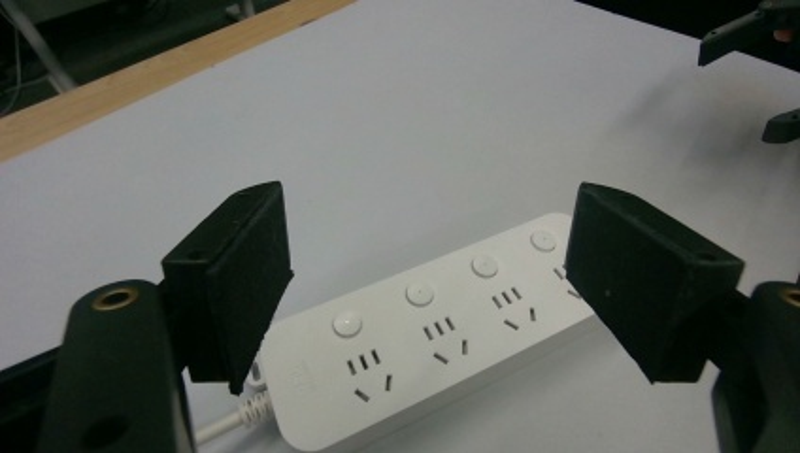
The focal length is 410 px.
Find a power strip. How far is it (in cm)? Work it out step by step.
Location: (370, 359)
Edge pixels: (404, 271), (454, 398)
Apparent span = √((454 − 404)² + (398 − 271)²) = 136 px
Real span ≈ 7.1 cm
Distance from the camera = focal length × real span / apparent span = 410 × 7.1 / 136 = 21.4 cm
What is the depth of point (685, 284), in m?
0.07
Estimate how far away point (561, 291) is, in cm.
22.7
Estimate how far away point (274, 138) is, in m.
0.35
